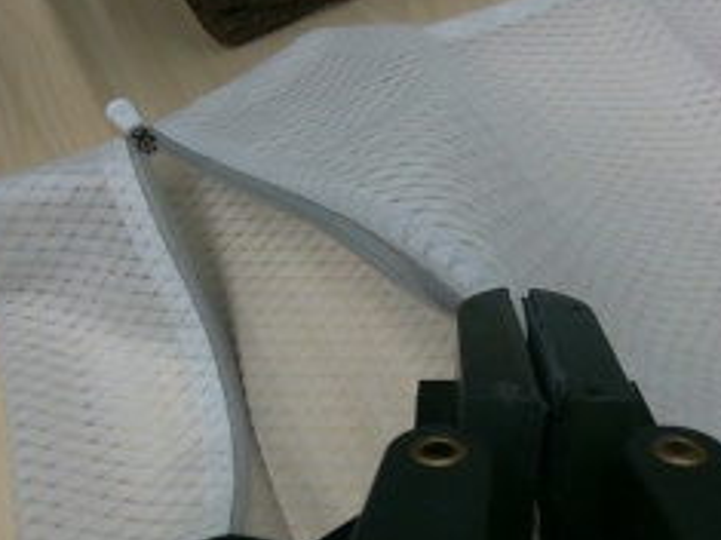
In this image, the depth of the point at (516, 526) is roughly 7.9 cm.
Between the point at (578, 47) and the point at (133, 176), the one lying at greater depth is the point at (578, 47).
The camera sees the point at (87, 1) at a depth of 35.0 cm.
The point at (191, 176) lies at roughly 27.6 cm from the camera.
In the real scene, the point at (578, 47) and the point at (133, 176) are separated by 19.0 cm, point to point.
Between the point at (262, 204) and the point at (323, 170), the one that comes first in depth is the point at (323, 170).
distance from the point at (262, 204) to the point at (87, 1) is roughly 16.3 cm
